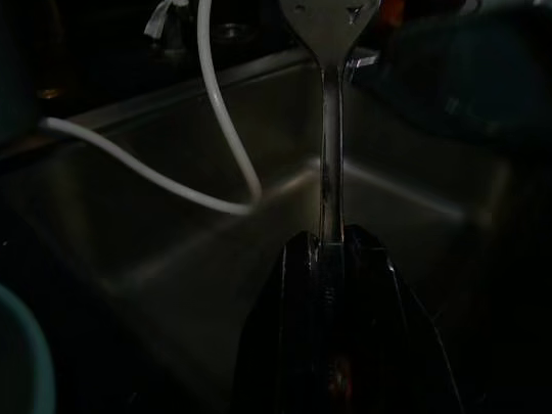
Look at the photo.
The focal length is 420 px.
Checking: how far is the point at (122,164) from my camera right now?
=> 439 mm
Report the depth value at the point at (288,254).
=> 89 mm
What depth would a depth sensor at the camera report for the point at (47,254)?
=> 244 mm
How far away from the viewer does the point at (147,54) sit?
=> 517 mm
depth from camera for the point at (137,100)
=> 455 mm
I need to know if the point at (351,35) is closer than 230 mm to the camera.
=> yep
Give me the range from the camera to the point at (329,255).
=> 90 mm
